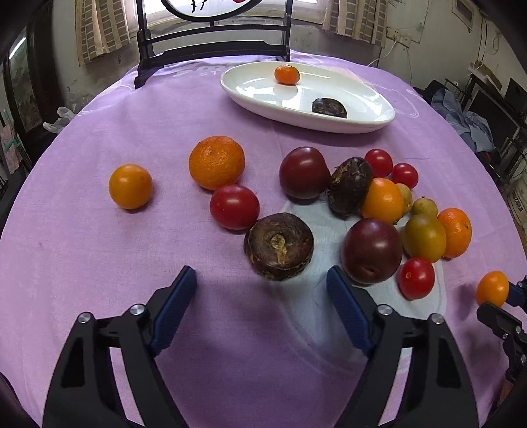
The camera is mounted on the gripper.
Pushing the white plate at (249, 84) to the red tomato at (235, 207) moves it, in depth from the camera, closer
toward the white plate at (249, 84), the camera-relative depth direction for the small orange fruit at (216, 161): farther
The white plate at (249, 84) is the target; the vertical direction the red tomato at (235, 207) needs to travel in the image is up.
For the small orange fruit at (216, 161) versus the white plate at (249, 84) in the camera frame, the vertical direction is down.
